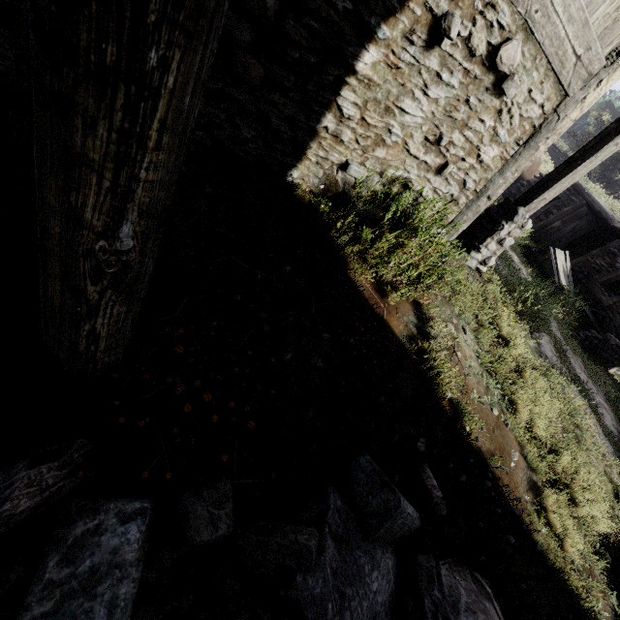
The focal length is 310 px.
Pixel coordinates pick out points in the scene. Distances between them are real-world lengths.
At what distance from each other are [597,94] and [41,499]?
653 centimetres

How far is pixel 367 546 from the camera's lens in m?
1.84

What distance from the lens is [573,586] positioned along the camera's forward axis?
9.53 feet

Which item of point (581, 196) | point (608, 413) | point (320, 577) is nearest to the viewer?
point (320, 577)

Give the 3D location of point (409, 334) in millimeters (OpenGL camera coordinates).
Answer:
(1137, -283, -3549)

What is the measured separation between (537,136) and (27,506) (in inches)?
244

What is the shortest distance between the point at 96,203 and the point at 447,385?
3208 millimetres

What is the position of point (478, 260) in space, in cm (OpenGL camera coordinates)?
(332, 99, -612)

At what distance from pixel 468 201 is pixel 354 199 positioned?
227 centimetres

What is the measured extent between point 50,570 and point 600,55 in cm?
639

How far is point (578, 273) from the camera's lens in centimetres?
1259

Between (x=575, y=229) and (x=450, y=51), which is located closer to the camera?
(x=450, y=51)

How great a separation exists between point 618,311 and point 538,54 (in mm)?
11904

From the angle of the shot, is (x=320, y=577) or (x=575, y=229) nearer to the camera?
(x=320, y=577)

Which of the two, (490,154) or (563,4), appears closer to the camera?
(563,4)

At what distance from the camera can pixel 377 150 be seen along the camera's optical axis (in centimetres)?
381

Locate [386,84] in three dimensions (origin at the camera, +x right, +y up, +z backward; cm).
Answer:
(79, 234, -322)

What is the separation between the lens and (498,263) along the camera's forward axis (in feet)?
24.5

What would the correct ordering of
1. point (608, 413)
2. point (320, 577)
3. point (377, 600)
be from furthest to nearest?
point (608, 413)
point (377, 600)
point (320, 577)

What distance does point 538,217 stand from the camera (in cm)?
1476

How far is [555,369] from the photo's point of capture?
600cm

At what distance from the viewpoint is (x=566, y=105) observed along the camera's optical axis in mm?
4043

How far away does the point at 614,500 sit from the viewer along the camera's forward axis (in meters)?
4.64
